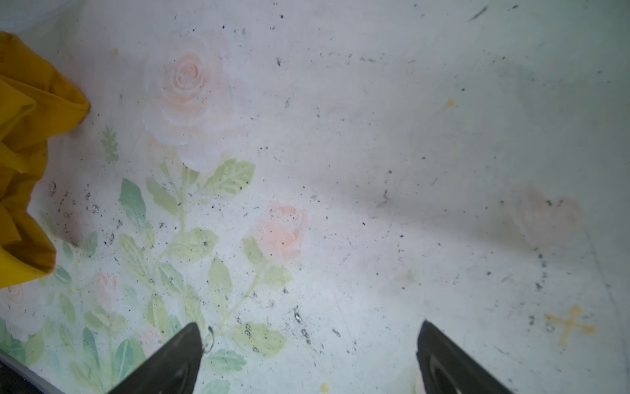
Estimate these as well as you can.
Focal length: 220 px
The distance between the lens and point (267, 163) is 18.1 centimeters.
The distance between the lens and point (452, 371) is 6.9 centimeters.
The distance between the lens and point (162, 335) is 22.9 centimeters.
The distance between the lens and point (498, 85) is 13.6 centimeters.
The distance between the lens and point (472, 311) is 15.1 centimeters.
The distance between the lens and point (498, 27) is 13.4 centimeters.
